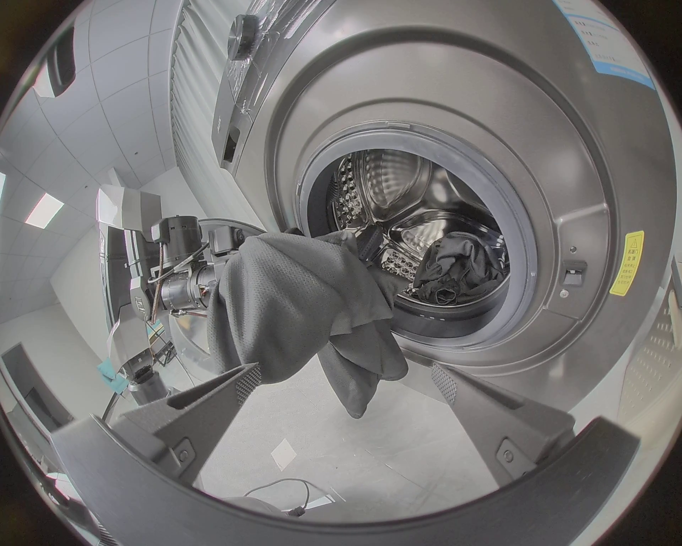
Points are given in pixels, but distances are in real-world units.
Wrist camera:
Q: What's the straight distance from pixel x=502, y=265 over to pixel x=295, y=177?
A: 354 millimetres
Q: What's the straight distance from pixel x=291, y=434 over to pixel x=429, y=410?
A: 490 millimetres
Q: What's the straight distance from pixel x=412, y=114 over to pixel x=487, y=363?
A: 309 millimetres
Q: how far away is pixel x=412, y=114 from the camera in this shot
A: 104 millimetres
